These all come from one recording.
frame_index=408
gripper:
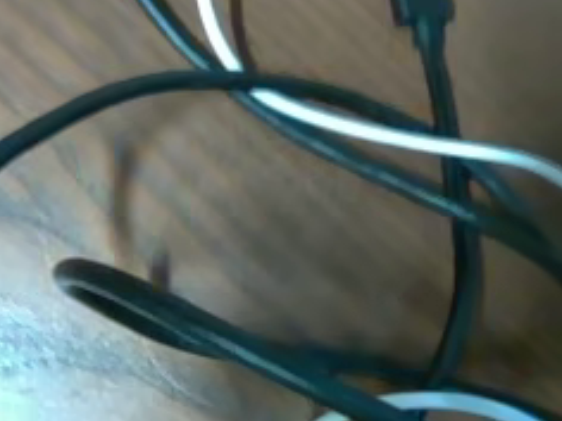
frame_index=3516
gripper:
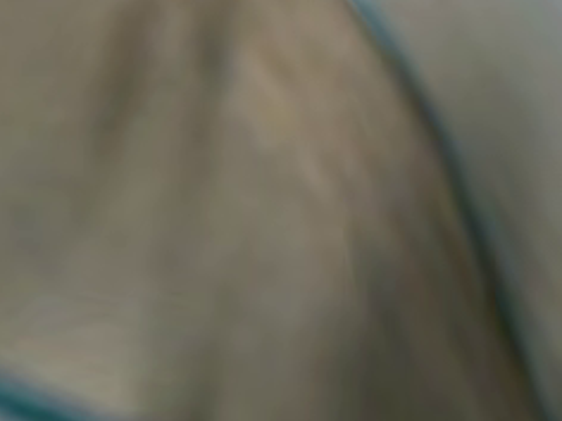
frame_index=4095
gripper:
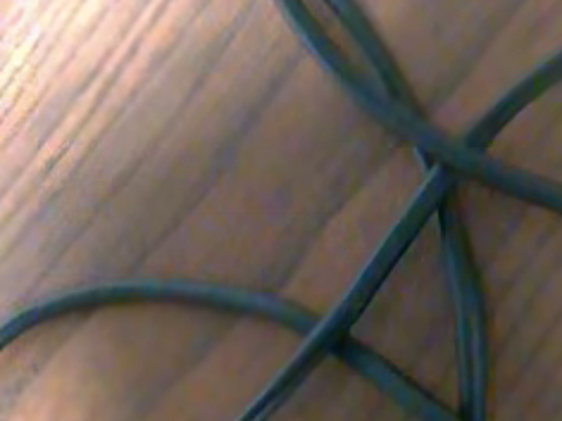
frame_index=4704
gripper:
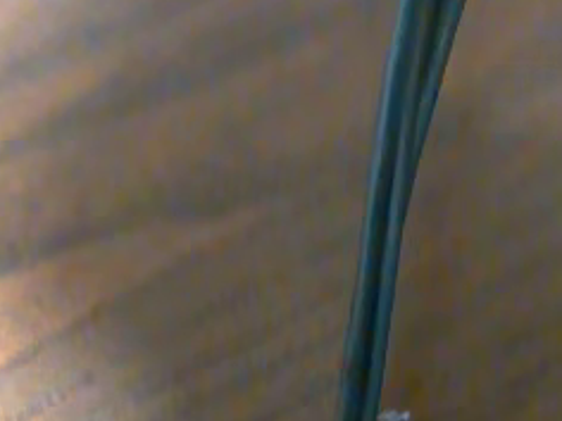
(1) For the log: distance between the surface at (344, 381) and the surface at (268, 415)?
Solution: 1.4 cm
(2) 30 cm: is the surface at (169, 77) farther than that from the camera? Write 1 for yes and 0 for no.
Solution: 0
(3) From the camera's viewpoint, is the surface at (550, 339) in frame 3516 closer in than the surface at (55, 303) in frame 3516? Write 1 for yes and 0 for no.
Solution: 0
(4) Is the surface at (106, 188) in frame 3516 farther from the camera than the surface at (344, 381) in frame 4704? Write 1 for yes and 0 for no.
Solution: 1
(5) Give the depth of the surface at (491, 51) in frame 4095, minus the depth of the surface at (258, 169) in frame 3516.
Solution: -9.7 cm
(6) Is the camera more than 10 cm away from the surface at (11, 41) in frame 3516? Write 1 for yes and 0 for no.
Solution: 1
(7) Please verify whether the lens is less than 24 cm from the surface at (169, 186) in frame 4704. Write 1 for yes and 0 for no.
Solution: 1
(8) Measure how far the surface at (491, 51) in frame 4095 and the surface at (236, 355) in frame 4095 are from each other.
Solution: 7.6 cm
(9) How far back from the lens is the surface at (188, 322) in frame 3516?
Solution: 21.8 cm
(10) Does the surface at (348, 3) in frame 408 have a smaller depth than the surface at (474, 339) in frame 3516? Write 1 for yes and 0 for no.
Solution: 1
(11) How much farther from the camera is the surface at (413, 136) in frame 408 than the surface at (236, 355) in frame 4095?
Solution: 4.0 cm
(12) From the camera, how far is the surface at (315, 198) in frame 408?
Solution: 19.3 cm
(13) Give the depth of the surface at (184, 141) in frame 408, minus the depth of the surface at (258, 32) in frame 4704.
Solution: 7.0 cm
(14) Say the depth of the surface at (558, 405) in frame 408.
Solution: 19.0 cm
